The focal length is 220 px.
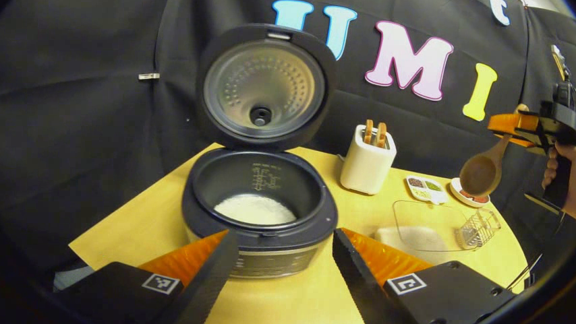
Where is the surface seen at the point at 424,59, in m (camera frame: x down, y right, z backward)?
(-0.436, 0.544, -0.630)

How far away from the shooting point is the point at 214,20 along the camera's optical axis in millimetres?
679

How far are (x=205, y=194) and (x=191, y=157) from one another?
2.507 ft

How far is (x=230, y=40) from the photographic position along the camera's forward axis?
25.2 cm

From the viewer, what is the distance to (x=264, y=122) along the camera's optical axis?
1.260 feet

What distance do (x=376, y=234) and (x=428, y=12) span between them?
92.9 cm

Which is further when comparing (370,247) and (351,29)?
(351,29)

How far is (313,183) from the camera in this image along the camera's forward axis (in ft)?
1.200

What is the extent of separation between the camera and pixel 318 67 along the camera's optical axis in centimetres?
30.4

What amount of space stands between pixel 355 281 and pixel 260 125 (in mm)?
340

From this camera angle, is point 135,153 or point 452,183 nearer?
point 452,183

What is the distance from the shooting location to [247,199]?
437 mm

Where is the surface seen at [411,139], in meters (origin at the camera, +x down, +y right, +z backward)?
(-0.094, 0.516, -0.789)

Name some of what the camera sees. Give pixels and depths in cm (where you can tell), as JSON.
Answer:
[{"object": "rice cooker", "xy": [259, 225], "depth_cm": 24.9}, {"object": "wooden spoon", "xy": [481, 172]}, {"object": "small wire basket", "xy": [478, 225]}, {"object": "white toaster", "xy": [367, 162], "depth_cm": 55.6}]

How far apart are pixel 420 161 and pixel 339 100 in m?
0.474

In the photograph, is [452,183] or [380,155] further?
[452,183]

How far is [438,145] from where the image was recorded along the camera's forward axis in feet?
2.542

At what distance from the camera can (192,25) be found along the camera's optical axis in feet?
2.303
